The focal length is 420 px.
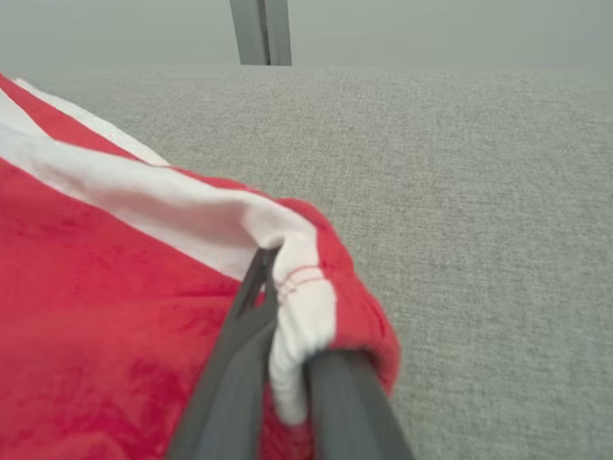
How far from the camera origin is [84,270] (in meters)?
0.139

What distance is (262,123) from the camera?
22.0cm

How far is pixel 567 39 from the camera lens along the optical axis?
51.9cm

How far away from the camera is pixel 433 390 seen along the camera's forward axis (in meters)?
0.116

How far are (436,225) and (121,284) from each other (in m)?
0.112

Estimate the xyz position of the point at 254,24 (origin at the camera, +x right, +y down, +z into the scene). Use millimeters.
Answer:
(-72, -282, 567)

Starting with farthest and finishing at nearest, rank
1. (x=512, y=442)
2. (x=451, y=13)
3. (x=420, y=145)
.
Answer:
(x=451, y=13), (x=420, y=145), (x=512, y=442)

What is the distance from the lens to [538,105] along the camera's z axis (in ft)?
0.740

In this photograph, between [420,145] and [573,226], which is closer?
[573,226]

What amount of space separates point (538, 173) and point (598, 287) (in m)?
0.060

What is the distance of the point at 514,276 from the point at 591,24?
20.37 inches

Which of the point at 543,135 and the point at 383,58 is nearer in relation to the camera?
the point at 543,135

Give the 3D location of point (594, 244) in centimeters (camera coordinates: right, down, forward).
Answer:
(9.8, 0.5, 15.1)

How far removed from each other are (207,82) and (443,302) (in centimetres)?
20.9

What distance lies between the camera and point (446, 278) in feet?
0.463

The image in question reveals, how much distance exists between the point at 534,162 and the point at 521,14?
423 mm

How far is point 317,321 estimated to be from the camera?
0.247 feet

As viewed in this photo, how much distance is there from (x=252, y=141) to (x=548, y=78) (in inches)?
7.02

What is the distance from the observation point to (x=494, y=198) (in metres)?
0.168

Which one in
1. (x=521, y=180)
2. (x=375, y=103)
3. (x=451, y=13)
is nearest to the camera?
(x=521, y=180)

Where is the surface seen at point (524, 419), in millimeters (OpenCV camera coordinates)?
(54, 48, 110)

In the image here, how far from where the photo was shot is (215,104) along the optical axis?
24.0 cm

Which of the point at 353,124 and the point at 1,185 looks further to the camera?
the point at 353,124
